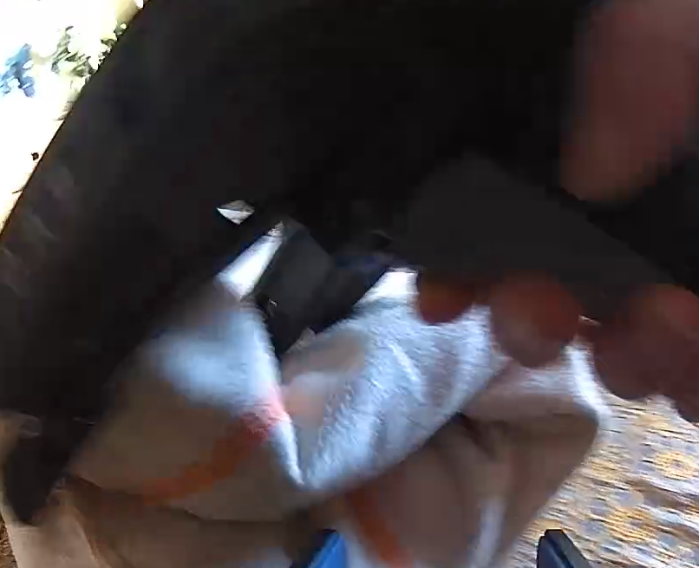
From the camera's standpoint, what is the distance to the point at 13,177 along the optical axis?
1.489m

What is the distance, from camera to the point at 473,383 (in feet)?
0.611

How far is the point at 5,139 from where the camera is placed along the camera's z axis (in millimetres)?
1442

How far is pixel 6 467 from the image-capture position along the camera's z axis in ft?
0.403

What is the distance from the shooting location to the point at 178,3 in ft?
0.257

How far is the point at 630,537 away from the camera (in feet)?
0.686

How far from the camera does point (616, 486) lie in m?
0.236

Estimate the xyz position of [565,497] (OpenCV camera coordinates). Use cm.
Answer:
(8.4, 8.3, 23.3)

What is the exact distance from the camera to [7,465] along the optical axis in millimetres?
122

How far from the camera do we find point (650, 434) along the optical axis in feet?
0.882
